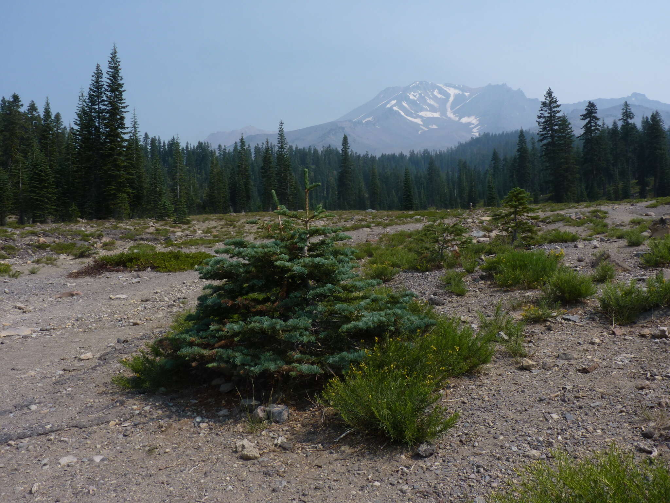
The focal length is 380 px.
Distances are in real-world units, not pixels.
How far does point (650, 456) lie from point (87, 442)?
492 cm

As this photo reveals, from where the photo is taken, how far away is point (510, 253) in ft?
28.8

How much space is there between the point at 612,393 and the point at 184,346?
14.9 feet

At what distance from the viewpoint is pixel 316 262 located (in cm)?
448

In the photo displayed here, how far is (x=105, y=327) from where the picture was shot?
835cm

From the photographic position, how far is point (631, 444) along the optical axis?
9.70ft

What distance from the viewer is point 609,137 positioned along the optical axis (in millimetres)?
78562

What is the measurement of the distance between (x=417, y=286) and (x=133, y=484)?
7.04 metres

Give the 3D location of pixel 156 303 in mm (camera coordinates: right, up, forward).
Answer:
(-4681, -1371, 10047)

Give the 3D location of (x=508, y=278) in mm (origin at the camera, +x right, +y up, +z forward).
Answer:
(3539, -544, 7797)

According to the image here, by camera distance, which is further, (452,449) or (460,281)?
(460,281)

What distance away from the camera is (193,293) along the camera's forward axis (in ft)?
35.8

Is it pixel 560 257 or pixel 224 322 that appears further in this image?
pixel 560 257

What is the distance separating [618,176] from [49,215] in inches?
3876

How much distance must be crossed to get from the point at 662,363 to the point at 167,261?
1465 cm

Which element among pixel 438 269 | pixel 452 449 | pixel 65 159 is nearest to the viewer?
pixel 452 449

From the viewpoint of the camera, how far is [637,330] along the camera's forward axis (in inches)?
201

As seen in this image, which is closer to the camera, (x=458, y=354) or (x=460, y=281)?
(x=458, y=354)

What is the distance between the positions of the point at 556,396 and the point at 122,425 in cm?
458

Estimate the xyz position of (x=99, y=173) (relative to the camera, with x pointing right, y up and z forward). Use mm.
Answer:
(-23260, 7710, 37781)

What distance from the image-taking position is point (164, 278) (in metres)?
13.2

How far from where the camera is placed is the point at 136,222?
98.6ft

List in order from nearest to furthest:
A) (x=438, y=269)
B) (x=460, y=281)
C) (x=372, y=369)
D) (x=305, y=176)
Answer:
1. (x=372, y=369)
2. (x=305, y=176)
3. (x=460, y=281)
4. (x=438, y=269)
